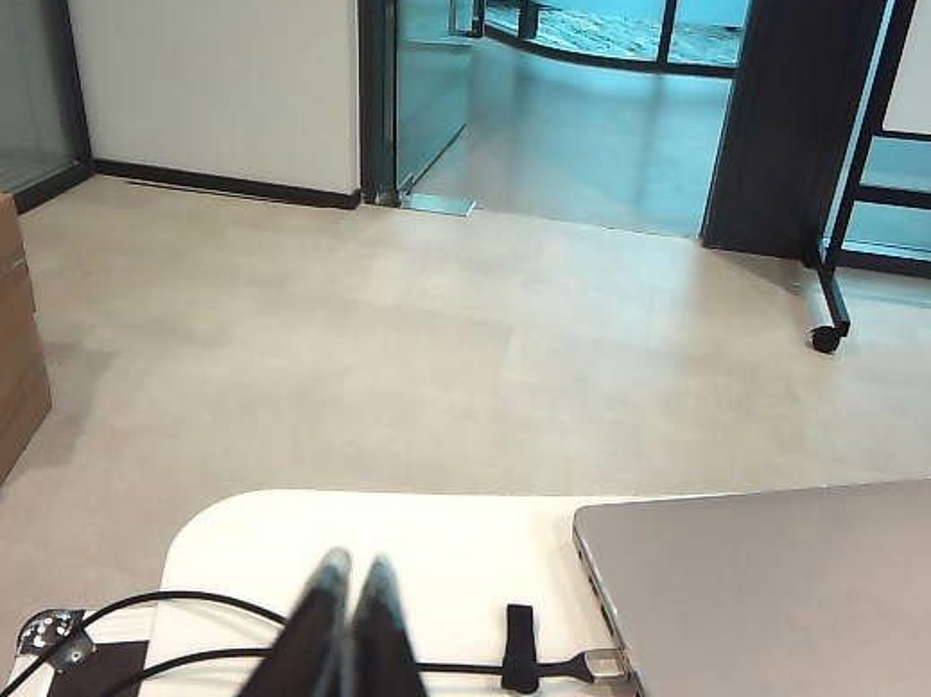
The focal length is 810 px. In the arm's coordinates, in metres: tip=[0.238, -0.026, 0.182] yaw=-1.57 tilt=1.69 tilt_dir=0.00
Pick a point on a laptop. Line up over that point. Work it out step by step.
Laptop: at (820, 590)
Going straight down, the gripper lands: below the picture
Gap right in the picture: about 0.191 m
Gap up in the picture: about 0.222 m
Picture right, in the arm's axes = (cos(yaw), sin(yaw)) = (cos(-1.57), sin(-1.57)) = (0.001, -1.000)
Picture up, in the arm's axes = (-sin(yaw), cos(yaw)) = (1.000, 0.001)
Move = gap right * picture right + gap up * picture up = 0.191 * (0.001, -1.000) + 0.222 * (1.000, 0.001) = (0.222, -0.191) m
Target = tip + move = (0.238, -0.026) + (0.222, -0.191) = (0.460, -0.217) m
Distance to move = sqrt(0.222^2 + (-0.191)^2) = 0.293 m
Lined up already (within 0.02 m)? 0.293 >= 0.02, so no
